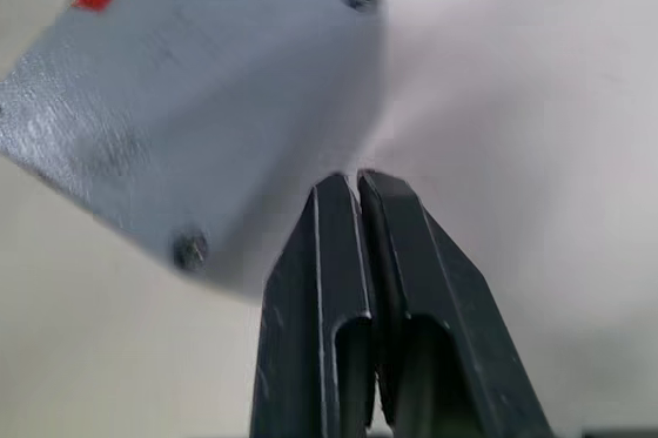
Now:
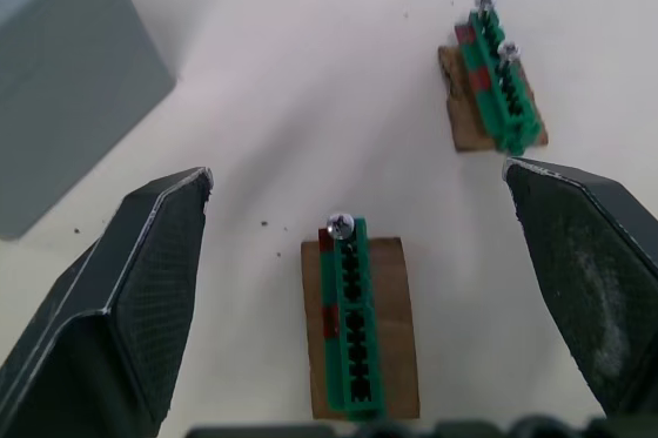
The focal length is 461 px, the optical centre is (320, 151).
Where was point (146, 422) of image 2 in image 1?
on the gripper
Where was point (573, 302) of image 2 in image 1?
on the gripper
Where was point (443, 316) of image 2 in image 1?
out of view
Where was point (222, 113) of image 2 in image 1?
hidden
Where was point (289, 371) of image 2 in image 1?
out of view
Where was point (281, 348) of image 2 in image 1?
out of view
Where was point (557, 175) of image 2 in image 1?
on the gripper
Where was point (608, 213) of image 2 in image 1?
on the gripper
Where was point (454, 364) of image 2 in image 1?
out of view
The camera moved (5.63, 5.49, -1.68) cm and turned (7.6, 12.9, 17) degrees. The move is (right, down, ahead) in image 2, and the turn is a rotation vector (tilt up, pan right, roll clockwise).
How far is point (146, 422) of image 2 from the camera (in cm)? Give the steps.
Match in image 1: it moves with the camera, so can't triangulate
Estimated depth ≈ 6.6 cm
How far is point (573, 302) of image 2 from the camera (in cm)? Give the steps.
Match in image 1: it moves with the camera, so can't triangulate
Estimated depth ≈ 7.7 cm
